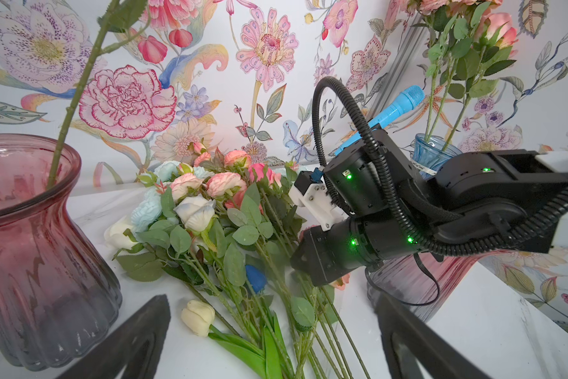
Which should be considered farther from the gripper's fingertips, the rose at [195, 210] or the pink vase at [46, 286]?
rose

Compared to the pink vase, is the blue tulip at [256, 278] more to the left or to the right in this photo?
right

to bring the pink vase to the blue tulip at [256, 278], closer to camera or farther from camera?
farther

If the gripper moves right, does it get farther from the white tulip at [116, 239]?
yes

Looking at the picture, is the rose down or up from the blue tulip at [256, 278]? Just say which.
up

Look at the white tulip at [116, 239]. Is the pink vase farther from the camera than that, or closer?
closer

